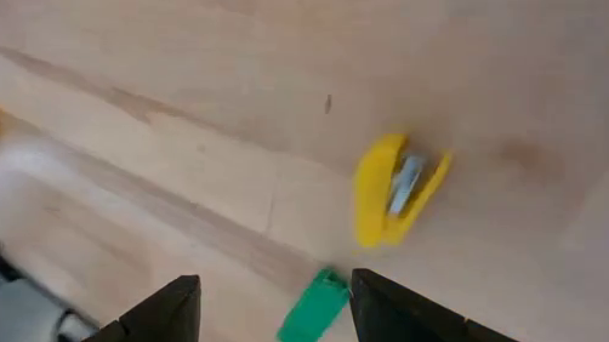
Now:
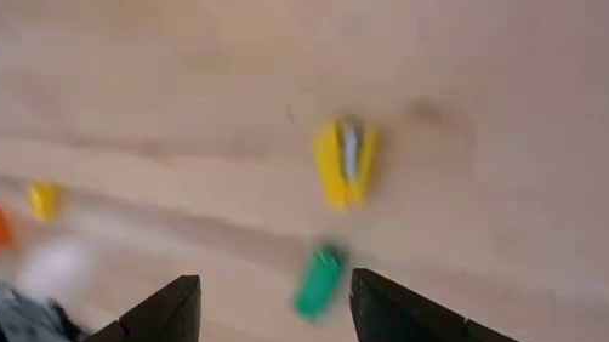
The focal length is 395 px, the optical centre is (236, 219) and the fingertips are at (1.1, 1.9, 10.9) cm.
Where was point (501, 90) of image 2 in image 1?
out of view
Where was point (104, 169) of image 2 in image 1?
[59, 105]
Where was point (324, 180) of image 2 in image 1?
[359, 208]
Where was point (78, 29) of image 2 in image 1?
out of view
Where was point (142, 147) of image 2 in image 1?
[115, 93]
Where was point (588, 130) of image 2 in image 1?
out of view
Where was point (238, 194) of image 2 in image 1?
[235, 184]
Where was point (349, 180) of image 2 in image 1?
[392, 216]
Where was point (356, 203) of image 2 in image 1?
[390, 246]
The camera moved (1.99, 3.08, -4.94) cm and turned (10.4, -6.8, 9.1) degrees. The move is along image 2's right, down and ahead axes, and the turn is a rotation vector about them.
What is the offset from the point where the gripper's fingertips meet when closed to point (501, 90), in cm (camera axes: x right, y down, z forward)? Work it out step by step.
In image 1: out of view, so can't triangulate
Depth by eye ~ 14.1 cm
Right of the camera ~ 9.6 cm
Down from the camera ~ -4.7 cm
Offset = (right, down, depth) - fingertips = (9.6, -4.7, 14.1) - (1.1, 1.9, 10.9) = (8.5, -6.6, 3.2) cm
Between the fingers? no
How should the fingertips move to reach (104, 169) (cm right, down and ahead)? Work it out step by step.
In image 1: (59, 105)
Lens distortion: small
Without the rotation = (59, 105) rotated by (-10.4, 6.8, -9.1) degrees = (108, 206)
Shift in y = 206 - 169 = 37 px
Pixels from centre = 206 - 219 = -13 px
Depth = (focal length * move down - pixels from centre * move ahead) / shift = (395 * 3.08 - (-13) * (-4.94)) / 37 = (1216.6 - 64.22) / 37 = 1152.38 / 37 = 31.1 cm
Right of the camera = (x - centre x) * depth / focal length = (104 - 236) * 31.1 / 395 = -10.4 cm
Down from the camera = (y - centre y) * depth / focal length = (169 - 219) * 31.1 / 395 = -3.9 cm
Offset = (right, down, depth) - fingertips = (-10.4, -3.9, 31.1) - (1.1, 1.9, 10.9) = (-11.5, -5.8, 20.2) cm
Between the fingers? no
